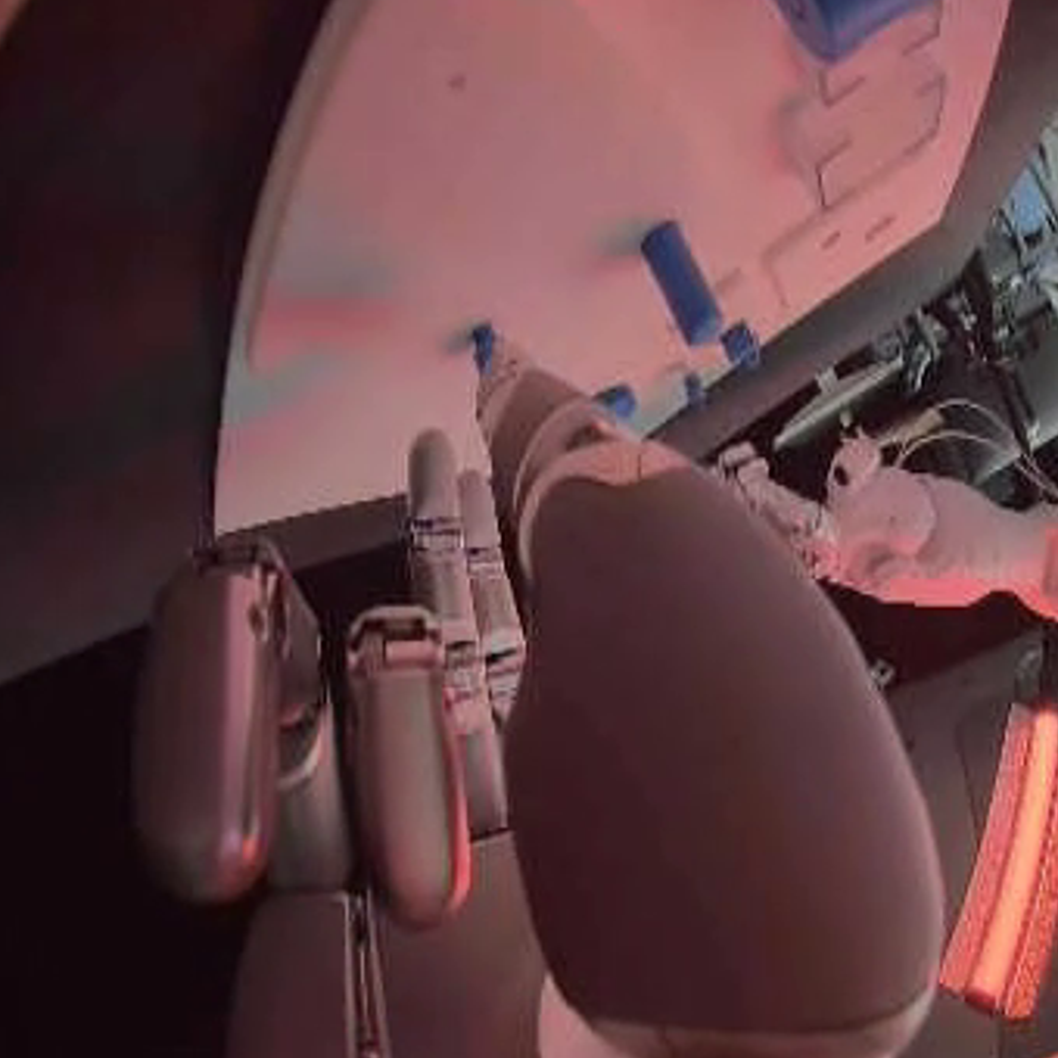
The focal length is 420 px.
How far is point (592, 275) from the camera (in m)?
0.152
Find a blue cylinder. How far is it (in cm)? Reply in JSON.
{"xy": [698, 315], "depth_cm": 13.0}
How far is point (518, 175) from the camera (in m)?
0.093
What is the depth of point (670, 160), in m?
0.112
